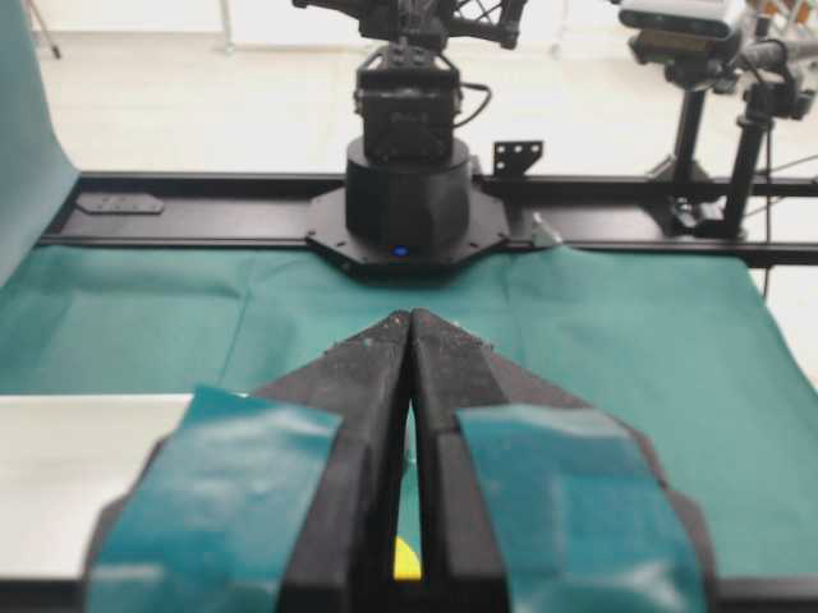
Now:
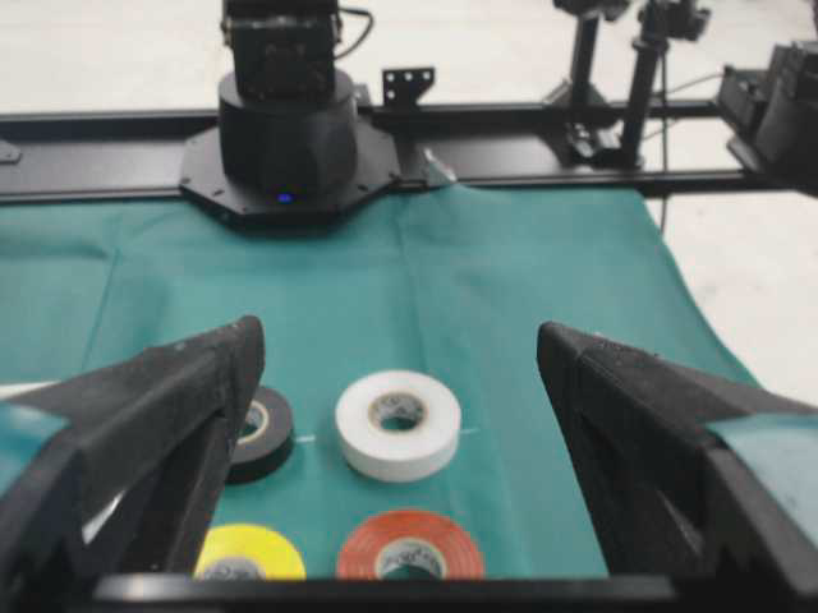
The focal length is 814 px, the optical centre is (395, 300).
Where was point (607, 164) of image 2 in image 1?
[710, 234]
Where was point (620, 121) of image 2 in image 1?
[723, 196]
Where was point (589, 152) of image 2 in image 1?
[692, 223]
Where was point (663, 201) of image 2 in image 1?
[766, 271]
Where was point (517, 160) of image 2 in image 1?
[620, 227]
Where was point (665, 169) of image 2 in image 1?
[768, 240]
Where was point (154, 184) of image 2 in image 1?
[282, 235]
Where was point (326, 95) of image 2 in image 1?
[444, 159]
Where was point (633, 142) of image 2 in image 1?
[736, 215]
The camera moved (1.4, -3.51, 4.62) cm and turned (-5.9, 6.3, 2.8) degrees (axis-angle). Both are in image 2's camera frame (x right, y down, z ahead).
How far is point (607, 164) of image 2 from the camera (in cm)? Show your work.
In image 1: (710, 234)
Lens distortion: small
Corrected for the turn = (710, 234) rotated by (5.9, -6.3, -2.8) degrees = (609, 139)
Disparity in y = 139 − 164 = -25 px
Pixels from centre = 139 − 300 = -161 px
Depth = (focal length × move down − pixels from centre × move ahead) ÷ disparity = (814 × (-3.51) − (-161) × 4.62) ÷ (-25) = (-2857.14 − (-743.82)) ÷ (-25) = -2113.32 ÷ (-25) = 84.5 cm
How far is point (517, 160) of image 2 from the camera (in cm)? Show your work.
In image 1: (620, 227)
Lens distortion: small
Corrected for the turn = (620, 227) rotated by (5.9, -6.3, -2.8) degrees = (523, 135)
Disparity in y = 135 − 160 = -25 px
Pixels from centre = 135 − 300 = -165 px
Depth = (focal length × move down − pixels from centre × move ahead) ÷ disparity = (814 × (-3.51) − (-165) × 4.62) ÷ (-25) = (-2857.14 − (-762.3)) ÷ (-25) = -2094.84 ÷ (-25) = 83.8 cm
